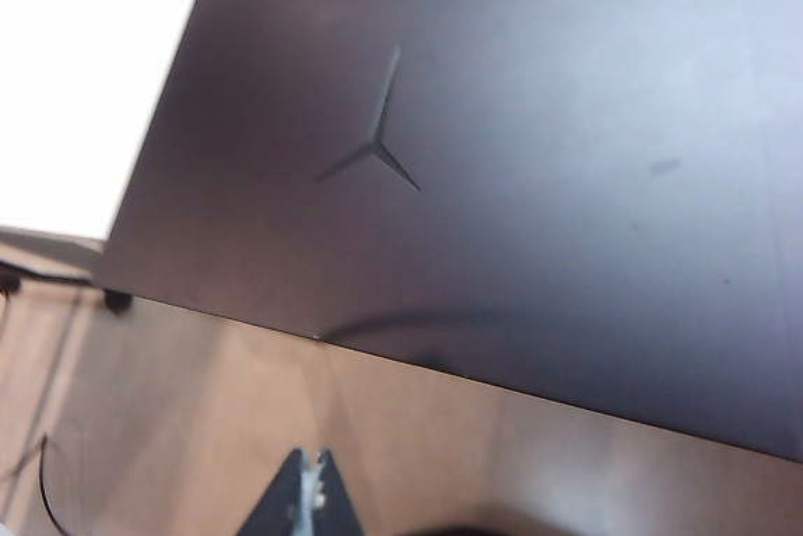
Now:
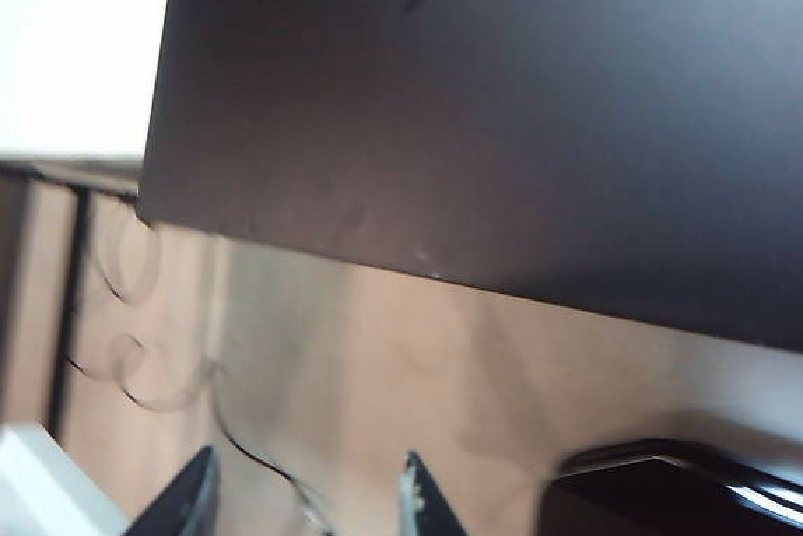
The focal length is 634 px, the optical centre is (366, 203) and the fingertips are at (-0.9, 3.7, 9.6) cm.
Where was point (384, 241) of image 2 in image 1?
[284, 314]
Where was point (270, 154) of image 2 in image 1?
[215, 251]
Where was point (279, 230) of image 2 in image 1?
[210, 301]
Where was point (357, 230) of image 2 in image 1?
[267, 306]
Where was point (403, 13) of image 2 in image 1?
[314, 182]
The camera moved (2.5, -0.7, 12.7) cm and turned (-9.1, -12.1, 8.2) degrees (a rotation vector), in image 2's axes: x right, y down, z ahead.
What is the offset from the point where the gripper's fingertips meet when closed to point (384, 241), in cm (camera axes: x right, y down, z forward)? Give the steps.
Same point in image 1: (284, 314)
Lens distortion: small
Corrected for the turn = (284, 314) rotated by (9.1, 12.1, -8.2) degrees = (428, 213)
Disparity in x = 428 - 384 = 44 px
Pixels from centre = 428 - 366 = 62 px
Depth = (focal length × move right - pixels from centre × move ahead) / disparity = (634 × 2.5 - 62 × 12.7) / 44 = (1585 - 787.4) / 44 = 797.6 / 44 = 18.1 cm
Right of the camera = (x - centre x) × depth / focal length = (384 - 366) × 18.1 / 634 = 0.5 cm
Down from the camera = (y - centre y) × depth / focal length = (241 - 203) × 18.1 / 634 = 1.1 cm
Offset = (right, down, depth) - fingertips = (0.5, 1.1, 18.1) - (-0.9, 3.7, 9.6) = (1.4, -2.6, 8.5) cm
Between the fingers? no
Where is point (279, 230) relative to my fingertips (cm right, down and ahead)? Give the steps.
Same point in image 1: (210, 301)
Lens distortion: small
Corrected for the turn = (210, 301) rotated by (9.1, 12.1, -8.2) degrees = (356, 209)
Disparity in x = 356 - 279 = 77 px
Pixels from centre = 356 - 366 = -10 px
Depth = (focal length × move right - pixels from centre × move ahead) / disparity = (634 × 2.5 - (-10) × 12.7) / 77 = (1585 - (-127)) / 77 = 1712 / 77 = 22.2 cm
Right of the camera = (x - centre x) × depth / focal length = (279 - 366) × 22.2 / 634 = -3.0 cm
Down from the camera = (y - centre y) × depth / focal length = (230 - 203) × 22.2 / 634 = 0.9 cm
Offset = (right, down, depth) - fingertips = (-3.0, 0.9, 22.2) - (-0.9, 3.7, 9.6) = (-2.1, -2.8, 12.6) cm
Between the fingers? no
